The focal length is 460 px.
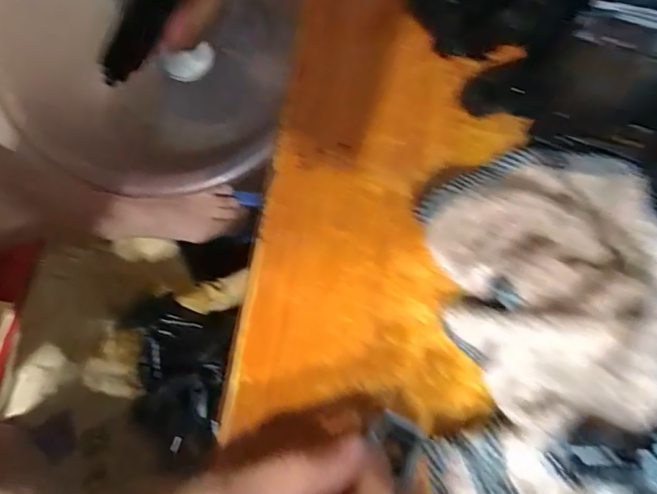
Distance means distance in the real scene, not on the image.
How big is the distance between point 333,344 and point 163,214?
32.7 cm

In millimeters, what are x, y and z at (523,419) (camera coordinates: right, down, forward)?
(77, 68, 187)

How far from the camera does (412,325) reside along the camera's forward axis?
0.21m

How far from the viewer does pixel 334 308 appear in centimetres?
21.5

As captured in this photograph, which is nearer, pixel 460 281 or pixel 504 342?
pixel 504 342

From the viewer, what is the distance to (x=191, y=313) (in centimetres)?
61.4

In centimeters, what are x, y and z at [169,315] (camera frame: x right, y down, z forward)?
(-21.0, 8.9, 60.6)

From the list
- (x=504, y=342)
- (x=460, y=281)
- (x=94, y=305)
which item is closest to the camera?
(x=504, y=342)

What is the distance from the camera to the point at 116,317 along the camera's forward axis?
0.56 metres

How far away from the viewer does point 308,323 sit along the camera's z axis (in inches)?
8.41

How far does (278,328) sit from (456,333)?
7.9 centimetres

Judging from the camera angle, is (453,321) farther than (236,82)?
No

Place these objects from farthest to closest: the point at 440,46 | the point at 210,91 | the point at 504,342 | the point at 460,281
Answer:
the point at 210,91
the point at 440,46
the point at 460,281
the point at 504,342

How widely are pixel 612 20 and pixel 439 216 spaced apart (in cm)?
10.8

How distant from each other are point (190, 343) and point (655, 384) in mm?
535

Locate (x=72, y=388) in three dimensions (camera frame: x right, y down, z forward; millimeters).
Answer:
(-279, 154, 500)

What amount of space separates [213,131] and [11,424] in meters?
0.39

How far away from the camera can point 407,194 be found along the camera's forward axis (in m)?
0.23

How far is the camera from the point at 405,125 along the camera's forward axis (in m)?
0.24

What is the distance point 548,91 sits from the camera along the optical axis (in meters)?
0.22

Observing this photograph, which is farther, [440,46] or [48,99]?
[48,99]

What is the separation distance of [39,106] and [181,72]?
0.17 metres

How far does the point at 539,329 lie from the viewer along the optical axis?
18.4 centimetres
